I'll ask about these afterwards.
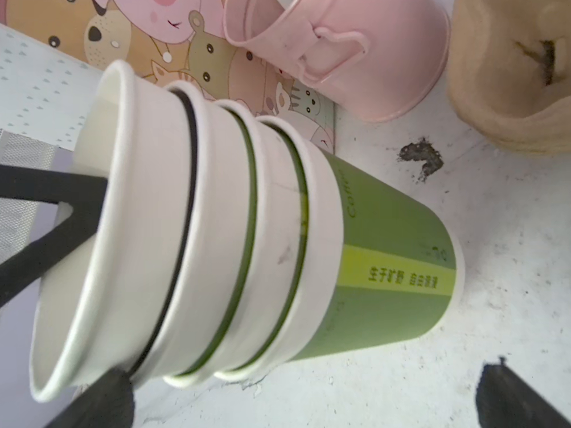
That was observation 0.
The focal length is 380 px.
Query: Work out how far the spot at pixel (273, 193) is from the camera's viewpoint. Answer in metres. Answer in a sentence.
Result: The spot at pixel (273, 193) is at a depth of 0.107 m.
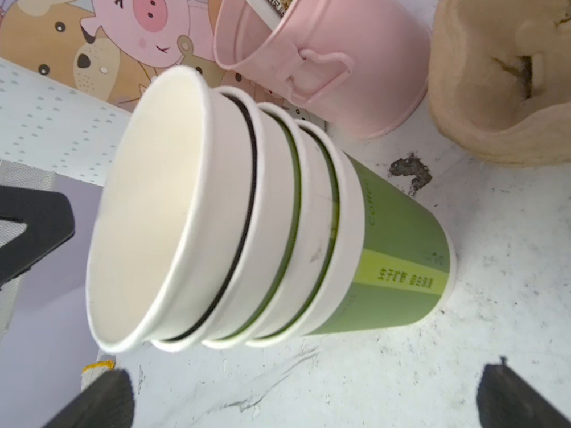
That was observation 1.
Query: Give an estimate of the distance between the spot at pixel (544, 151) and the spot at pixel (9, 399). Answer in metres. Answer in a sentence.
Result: Measured point to point, the spot at pixel (544, 151) and the spot at pixel (9, 399) are 0.679 m apart.
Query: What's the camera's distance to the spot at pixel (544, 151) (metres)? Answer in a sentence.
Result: The spot at pixel (544, 151) is at a depth of 0.133 m.
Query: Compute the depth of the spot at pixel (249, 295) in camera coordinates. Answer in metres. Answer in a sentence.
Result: The picture puts the spot at pixel (249, 295) at a depth of 0.115 m.
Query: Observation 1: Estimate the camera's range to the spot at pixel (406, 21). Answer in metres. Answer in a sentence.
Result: The estimated depth of the spot at pixel (406, 21) from the camera is 0.225 m.
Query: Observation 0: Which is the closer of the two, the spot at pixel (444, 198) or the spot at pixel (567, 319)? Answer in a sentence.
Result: For the spot at pixel (444, 198) versus the spot at pixel (567, 319), closer to the camera is the spot at pixel (567, 319).
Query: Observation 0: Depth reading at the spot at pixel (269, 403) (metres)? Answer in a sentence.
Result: The picture puts the spot at pixel (269, 403) at a depth of 0.299 m.
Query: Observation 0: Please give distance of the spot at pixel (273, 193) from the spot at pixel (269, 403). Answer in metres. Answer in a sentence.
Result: The direct distance between the spot at pixel (273, 193) and the spot at pixel (269, 403) works out to 0.233 m.
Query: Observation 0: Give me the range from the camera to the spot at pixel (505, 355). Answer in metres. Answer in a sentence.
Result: The estimated depth of the spot at pixel (505, 355) from the camera is 0.185 m.
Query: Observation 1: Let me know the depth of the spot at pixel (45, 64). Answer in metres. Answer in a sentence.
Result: The spot at pixel (45, 64) sits 0.174 m from the camera.
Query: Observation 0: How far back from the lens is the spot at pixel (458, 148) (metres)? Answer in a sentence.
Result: The camera is separated from the spot at pixel (458, 148) by 0.220 m.
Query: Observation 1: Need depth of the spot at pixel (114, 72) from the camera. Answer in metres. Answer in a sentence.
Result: The spot at pixel (114, 72) appears at a camera distance of 0.194 m.
